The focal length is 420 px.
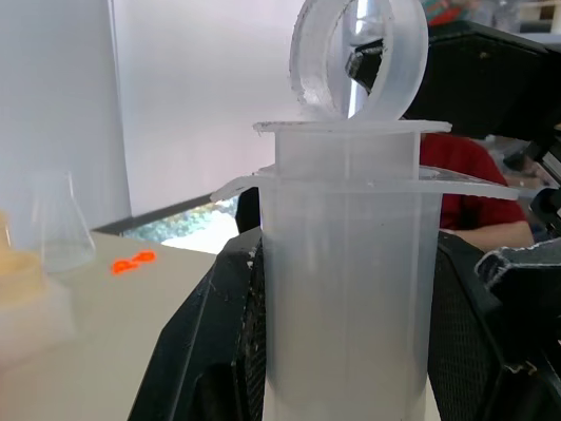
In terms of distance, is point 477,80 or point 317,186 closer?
point 317,186

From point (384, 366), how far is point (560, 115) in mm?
103

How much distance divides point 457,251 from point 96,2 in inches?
37.64

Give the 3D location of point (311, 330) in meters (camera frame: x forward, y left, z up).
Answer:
(0.081, -0.006, -0.024)

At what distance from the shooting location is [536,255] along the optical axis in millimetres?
60

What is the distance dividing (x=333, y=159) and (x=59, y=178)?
23.15 inches

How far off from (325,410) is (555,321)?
48 mm

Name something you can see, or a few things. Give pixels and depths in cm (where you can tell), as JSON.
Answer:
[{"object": "barrel", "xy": [343, 321], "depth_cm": 7.9}, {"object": "plunger ring", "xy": [359, 40]}]

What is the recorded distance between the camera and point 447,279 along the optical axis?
76 millimetres

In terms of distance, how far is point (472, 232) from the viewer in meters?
0.884

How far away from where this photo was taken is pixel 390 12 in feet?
0.232

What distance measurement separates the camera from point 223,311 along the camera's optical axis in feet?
0.223

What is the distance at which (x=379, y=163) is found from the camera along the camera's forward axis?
74 millimetres

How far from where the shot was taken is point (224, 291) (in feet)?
0.240

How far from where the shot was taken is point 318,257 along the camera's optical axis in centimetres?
7.7

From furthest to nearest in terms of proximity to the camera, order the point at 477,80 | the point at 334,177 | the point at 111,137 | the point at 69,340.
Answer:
the point at 111,137
the point at 69,340
the point at 477,80
the point at 334,177

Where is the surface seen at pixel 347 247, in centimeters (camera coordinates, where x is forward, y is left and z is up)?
(7.5, -1.2, -0.7)

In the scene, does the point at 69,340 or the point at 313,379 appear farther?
the point at 69,340
